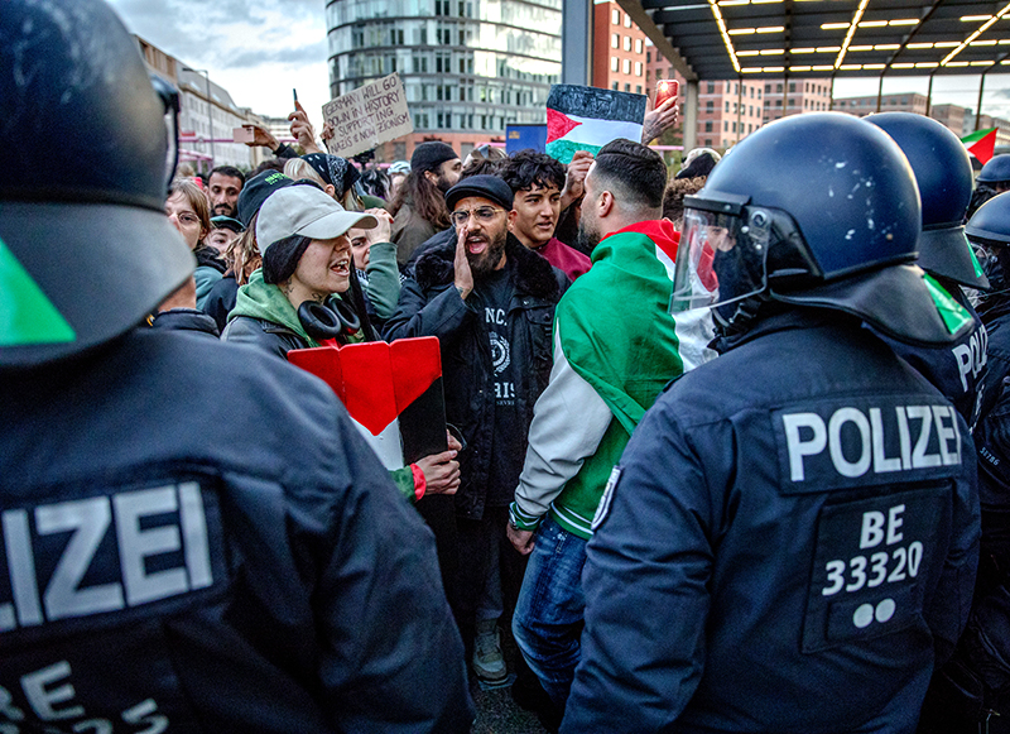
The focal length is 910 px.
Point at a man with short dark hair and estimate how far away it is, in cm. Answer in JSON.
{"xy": [599, 398], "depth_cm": 193.7}
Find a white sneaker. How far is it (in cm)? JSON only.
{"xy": [489, 653], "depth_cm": 253.8}
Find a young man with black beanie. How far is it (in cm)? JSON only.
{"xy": [482, 392], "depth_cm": 249.1}
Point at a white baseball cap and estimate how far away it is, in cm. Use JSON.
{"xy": [306, 216], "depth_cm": 206.2}
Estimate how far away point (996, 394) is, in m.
1.967
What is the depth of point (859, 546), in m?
1.321
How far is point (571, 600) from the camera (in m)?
2.000
